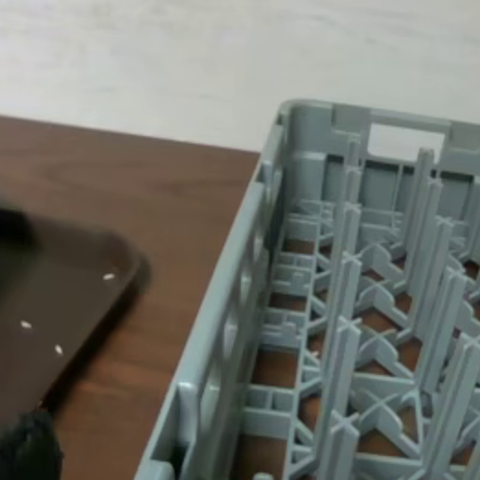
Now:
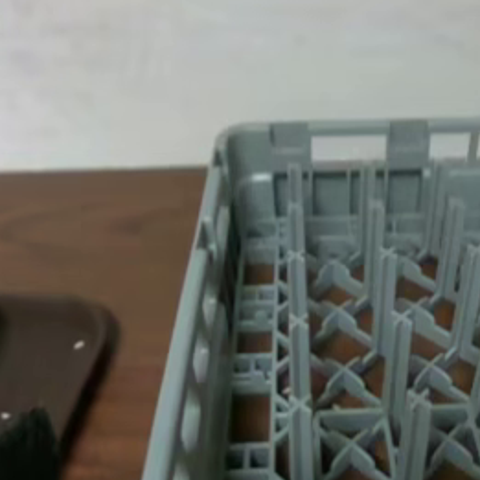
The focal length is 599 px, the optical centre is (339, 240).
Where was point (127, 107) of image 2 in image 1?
[191, 79]
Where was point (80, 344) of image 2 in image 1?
[109, 276]
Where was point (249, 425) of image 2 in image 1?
[272, 376]
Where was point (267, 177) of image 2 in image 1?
[320, 157]
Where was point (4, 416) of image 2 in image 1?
[25, 325]
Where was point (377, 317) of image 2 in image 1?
[419, 295]
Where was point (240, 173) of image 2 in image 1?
[295, 146]
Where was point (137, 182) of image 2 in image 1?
[185, 153]
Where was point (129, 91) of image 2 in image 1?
[197, 63]
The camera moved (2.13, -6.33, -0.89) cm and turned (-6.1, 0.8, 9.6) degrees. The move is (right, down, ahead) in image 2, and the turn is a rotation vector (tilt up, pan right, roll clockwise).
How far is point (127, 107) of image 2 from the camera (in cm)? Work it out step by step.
In image 1: (191, 79)
Lens distortion: small
With the camera's turn undone = (191, 79) rotated by (6.1, -0.8, -9.6) degrees = (146, 37)
Shift in y = 37 - 107 = -70 px
Pixels from centre = 37 - 240 = -203 px
Depth = (focal length × move down - pixels from centre × move ahead) / shift = (599 × (-6.33) - (-203) × (-0.89)) / (-70) = (-3791.67 - 180.67) / (-70) = -3972.34 / (-70) = 56.7 cm
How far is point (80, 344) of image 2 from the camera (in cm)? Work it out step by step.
In image 1: (109, 276)
Lens distortion: small
With the camera's turn undone = (109, 276) rotated by (6.1, -0.8, -9.6) degrees = (104, 251)
Shift in y = 251 - 344 = -93 px
Pixels from centre = 251 - 240 = 11 px
Depth = (focal length × move down - pixels from centre × move ahead) / shift = (599 × (-6.33) - 11 × (-0.89)) / (-93) = (-3791.67 - (-9.79)) / (-93) = -3781.88 / (-93) = 40.7 cm
